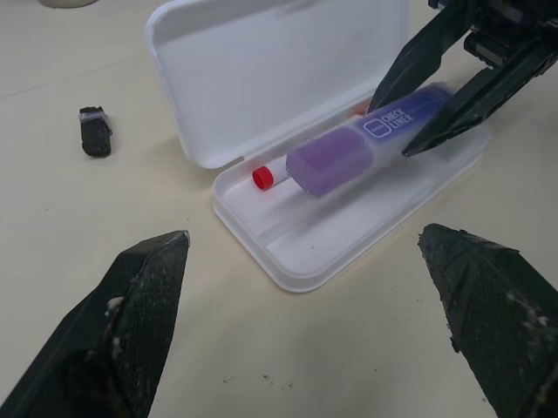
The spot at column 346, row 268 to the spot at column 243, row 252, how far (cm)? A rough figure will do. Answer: 6 cm
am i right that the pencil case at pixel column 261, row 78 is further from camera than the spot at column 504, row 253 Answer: yep
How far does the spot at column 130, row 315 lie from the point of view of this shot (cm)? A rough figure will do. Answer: 6 cm
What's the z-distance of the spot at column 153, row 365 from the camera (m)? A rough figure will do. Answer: 0.07 m
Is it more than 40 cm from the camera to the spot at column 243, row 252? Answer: nope
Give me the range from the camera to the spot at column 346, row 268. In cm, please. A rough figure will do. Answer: 19 cm
